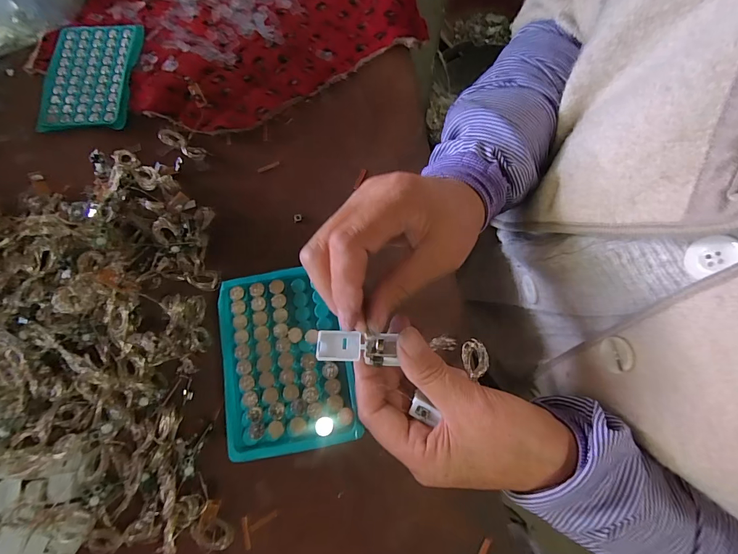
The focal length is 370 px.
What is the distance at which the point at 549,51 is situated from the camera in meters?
0.294

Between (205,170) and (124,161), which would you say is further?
(205,170)

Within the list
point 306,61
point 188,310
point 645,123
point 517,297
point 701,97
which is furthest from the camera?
point 306,61

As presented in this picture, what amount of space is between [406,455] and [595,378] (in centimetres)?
13.6

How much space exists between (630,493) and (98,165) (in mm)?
468

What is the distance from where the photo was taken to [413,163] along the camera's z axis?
1.171 ft

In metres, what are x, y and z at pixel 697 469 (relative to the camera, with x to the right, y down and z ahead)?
(0.172, 0.101, 0.194)

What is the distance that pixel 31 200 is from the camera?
0.338 meters

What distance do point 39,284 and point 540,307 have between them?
40.6 cm

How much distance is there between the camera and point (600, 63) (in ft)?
0.779

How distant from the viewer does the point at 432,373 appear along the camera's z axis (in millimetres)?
219

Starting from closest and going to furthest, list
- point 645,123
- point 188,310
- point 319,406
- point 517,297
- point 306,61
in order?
1. point 645,123
2. point 319,406
3. point 188,310
4. point 517,297
5. point 306,61

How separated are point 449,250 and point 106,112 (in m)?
0.382

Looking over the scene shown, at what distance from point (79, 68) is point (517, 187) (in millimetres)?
463

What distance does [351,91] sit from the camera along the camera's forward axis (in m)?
0.382

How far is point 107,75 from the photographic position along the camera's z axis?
391mm

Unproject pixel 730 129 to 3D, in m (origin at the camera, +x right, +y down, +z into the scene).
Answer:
(0.166, -0.067, 0.170)

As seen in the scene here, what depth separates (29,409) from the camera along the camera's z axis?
294 millimetres

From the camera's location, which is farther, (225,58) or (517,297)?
(225,58)

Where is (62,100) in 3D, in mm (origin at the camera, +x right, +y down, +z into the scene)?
(-320, -184, 387)

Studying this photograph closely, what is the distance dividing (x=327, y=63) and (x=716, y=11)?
311mm

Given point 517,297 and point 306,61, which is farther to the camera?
point 306,61

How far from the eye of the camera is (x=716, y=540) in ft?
0.700
